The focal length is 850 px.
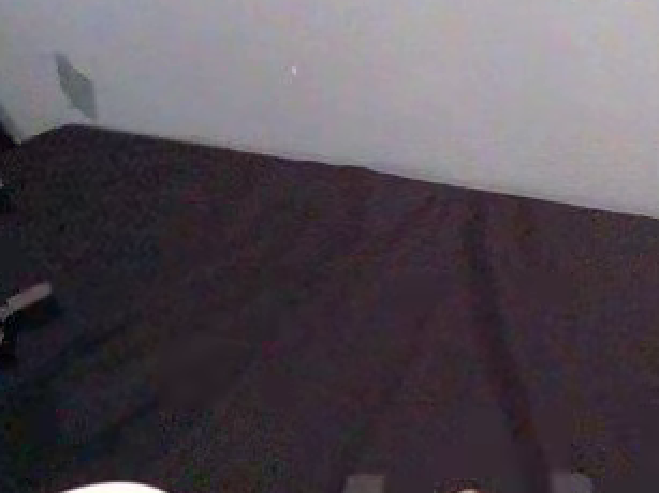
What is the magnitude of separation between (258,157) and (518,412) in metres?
0.363

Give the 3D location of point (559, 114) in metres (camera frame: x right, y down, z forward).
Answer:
(0.127, -0.073, 0.457)

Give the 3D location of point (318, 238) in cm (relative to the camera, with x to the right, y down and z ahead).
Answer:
(-0.6, -0.5, 54.8)

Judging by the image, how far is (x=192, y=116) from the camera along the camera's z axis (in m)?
0.732

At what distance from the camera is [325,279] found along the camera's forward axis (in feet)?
1.678

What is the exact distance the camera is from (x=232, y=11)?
1.966 feet

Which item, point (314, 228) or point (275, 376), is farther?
point (314, 228)

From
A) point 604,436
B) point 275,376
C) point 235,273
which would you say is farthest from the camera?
point 235,273

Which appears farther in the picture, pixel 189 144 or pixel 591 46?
pixel 189 144

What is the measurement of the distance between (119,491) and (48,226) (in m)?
0.438

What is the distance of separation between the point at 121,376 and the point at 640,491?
1.023 feet

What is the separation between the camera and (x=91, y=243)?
2.198 ft

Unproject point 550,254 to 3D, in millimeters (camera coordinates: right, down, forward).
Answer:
(120, 4, 450)

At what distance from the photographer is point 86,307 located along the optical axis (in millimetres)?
597

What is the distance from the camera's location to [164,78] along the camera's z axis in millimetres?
722

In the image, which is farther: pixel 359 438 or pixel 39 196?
pixel 39 196

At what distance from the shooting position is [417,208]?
0.531 metres

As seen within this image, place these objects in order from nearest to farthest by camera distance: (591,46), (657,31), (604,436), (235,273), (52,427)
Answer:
(604,436) < (657,31) < (591,46) < (52,427) < (235,273)

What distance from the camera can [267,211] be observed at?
60.6cm

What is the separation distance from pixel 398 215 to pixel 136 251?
0.680ft

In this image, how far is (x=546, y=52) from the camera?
1.428ft

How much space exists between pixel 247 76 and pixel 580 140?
0.911 ft

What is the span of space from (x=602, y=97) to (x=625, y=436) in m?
0.181
